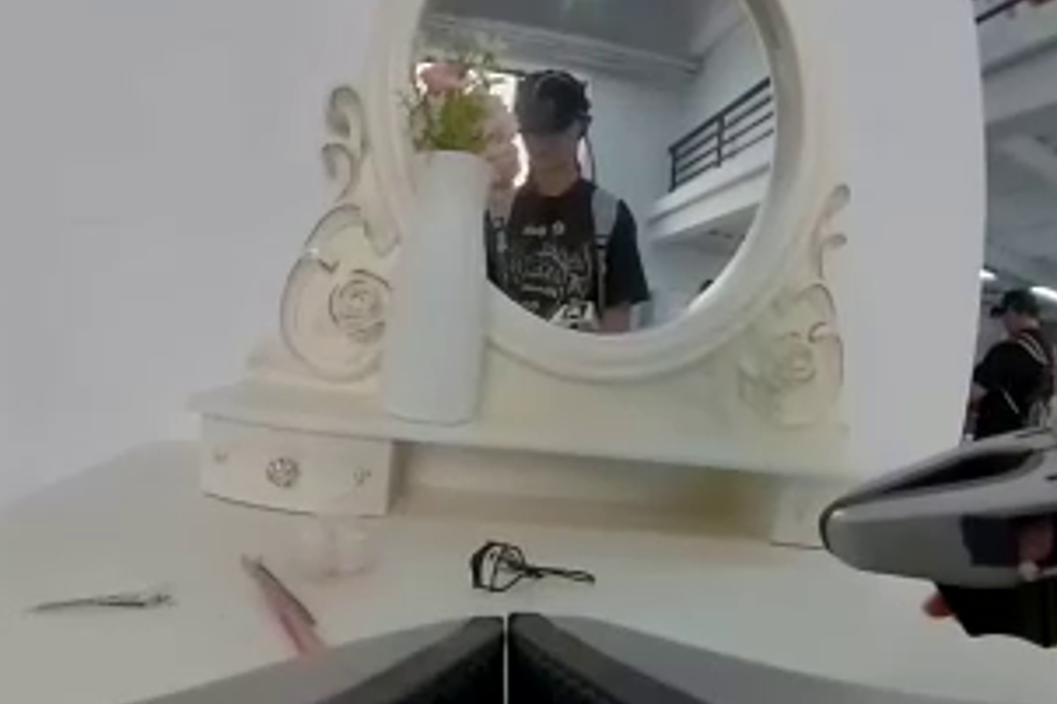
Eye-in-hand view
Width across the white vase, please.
8.4 cm.
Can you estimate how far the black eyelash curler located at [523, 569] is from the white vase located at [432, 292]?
23.9 cm.
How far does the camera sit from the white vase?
44.7 cm.
